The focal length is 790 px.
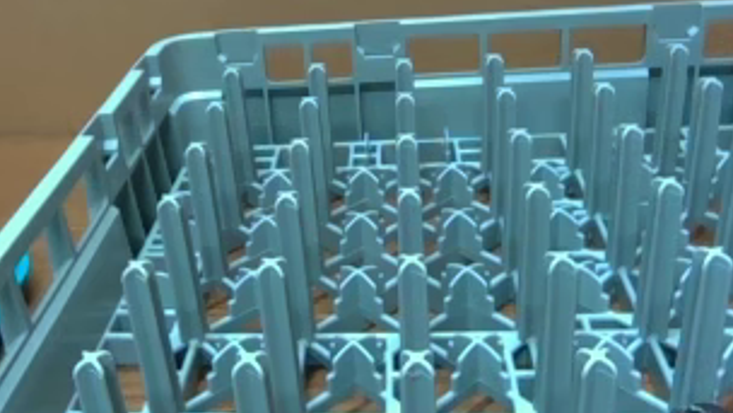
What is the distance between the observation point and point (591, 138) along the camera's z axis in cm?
47.8

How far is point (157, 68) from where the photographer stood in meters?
0.484

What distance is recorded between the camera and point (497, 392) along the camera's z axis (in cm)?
33.8

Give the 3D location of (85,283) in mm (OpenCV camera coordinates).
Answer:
(-131, 36, 357)

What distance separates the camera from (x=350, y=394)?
35.0cm

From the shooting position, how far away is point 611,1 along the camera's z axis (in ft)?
1.861

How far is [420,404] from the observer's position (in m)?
0.275

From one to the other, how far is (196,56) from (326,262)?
0.555ft

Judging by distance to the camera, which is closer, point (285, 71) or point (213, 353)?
point (213, 353)

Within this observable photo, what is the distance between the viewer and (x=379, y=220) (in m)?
0.464

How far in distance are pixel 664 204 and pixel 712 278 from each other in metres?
0.054

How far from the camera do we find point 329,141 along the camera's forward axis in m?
0.514

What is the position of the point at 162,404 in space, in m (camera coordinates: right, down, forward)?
(-0.084, 0.081, 0.319)

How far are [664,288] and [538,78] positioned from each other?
0.204m

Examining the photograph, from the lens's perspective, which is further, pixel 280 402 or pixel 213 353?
pixel 213 353

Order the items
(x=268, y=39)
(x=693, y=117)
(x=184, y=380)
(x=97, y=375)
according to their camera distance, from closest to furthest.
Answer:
(x=97, y=375) < (x=184, y=380) < (x=693, y=117) < (x=268, y=39)

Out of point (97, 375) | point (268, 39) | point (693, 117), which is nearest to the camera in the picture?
point (97, 375)

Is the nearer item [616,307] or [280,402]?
[280,402]

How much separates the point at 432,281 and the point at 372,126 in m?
0.156

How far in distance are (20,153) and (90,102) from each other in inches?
2.72

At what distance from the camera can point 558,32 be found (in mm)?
541

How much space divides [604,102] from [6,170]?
0.434 meters

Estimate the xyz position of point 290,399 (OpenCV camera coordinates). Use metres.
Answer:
(-0.031, 0.077, 0.320)
